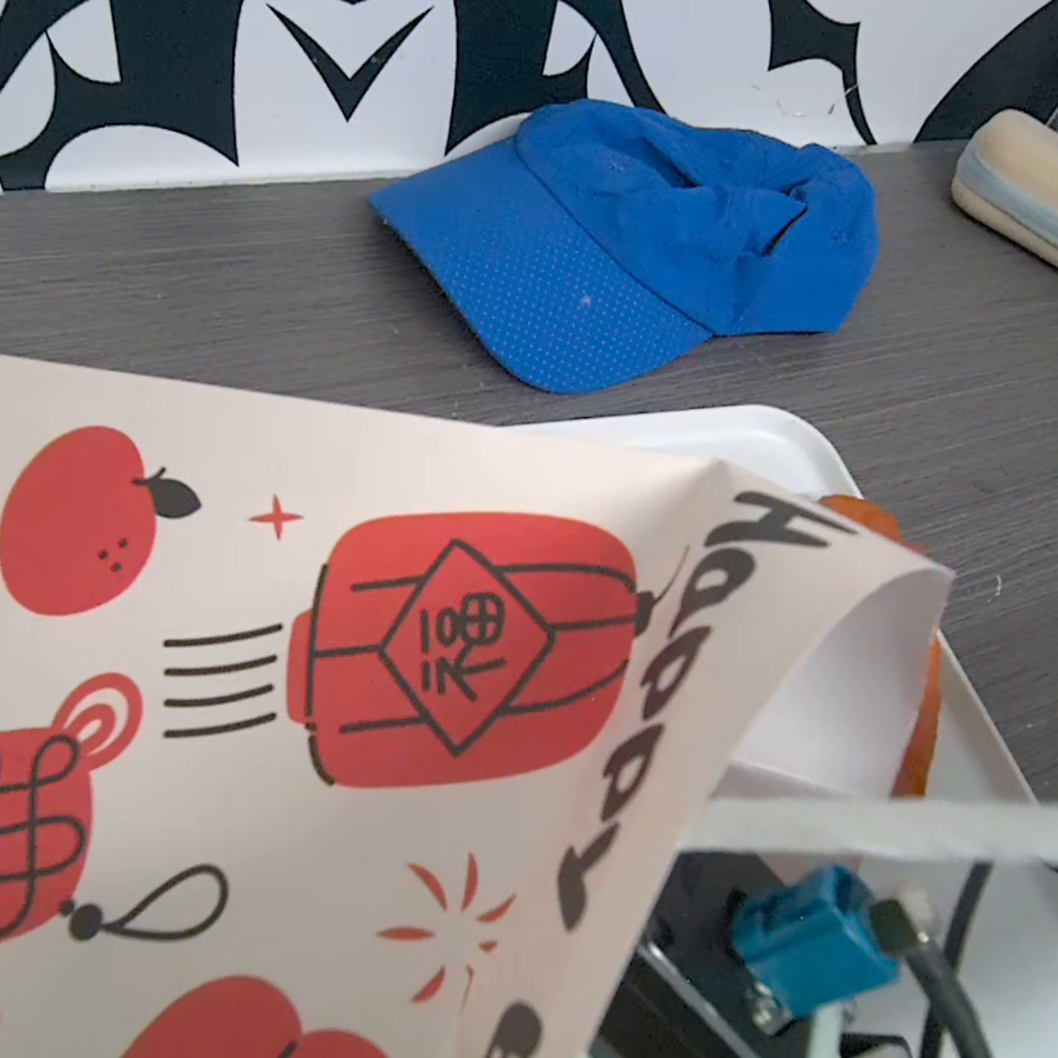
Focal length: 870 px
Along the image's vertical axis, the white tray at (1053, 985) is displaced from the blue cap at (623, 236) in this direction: down.
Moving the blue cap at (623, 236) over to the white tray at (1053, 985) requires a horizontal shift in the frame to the right.
